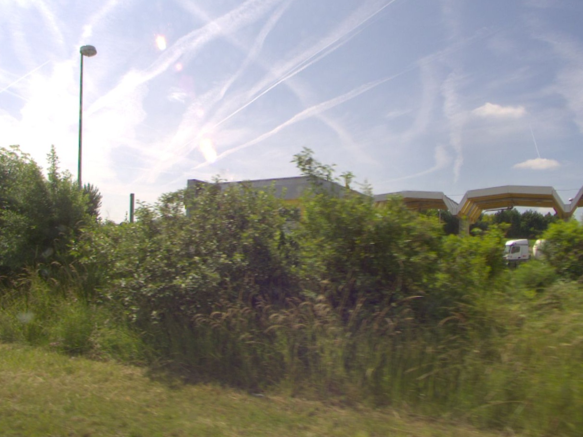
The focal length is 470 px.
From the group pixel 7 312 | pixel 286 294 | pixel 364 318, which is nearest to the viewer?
pixel 364 318

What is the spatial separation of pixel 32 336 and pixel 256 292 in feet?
13.4

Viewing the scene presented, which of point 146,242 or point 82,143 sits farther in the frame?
point 82,143

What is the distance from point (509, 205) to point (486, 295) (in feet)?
82.3

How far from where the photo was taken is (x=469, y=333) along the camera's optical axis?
573 centimetres

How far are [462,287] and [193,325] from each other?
372 cm

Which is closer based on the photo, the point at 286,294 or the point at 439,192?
the point at 286,294

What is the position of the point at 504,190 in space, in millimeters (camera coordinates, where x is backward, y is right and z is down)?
(-23358, 10198, -1232)

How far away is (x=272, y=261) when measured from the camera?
23.8 ft

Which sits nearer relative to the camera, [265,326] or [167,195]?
[265,326]

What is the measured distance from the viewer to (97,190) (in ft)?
179

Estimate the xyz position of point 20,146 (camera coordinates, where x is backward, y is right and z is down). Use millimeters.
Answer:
(-11107, -6572, -1675)

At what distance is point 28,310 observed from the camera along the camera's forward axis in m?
7.66

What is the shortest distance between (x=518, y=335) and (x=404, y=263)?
1387 mm

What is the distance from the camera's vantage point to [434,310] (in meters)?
5.70

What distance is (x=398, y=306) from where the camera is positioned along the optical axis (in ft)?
19.1

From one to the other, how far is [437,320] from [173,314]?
3.83m

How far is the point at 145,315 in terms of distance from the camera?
700 cm

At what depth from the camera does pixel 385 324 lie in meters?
5.69

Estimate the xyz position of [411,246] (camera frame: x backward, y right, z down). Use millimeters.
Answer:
(-5903, 1480, 344)

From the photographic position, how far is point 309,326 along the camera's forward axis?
20.8 ft

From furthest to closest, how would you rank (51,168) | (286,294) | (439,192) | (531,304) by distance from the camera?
(439,192), (51,168), (286,294), (531,304)

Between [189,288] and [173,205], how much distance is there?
7.03 ft
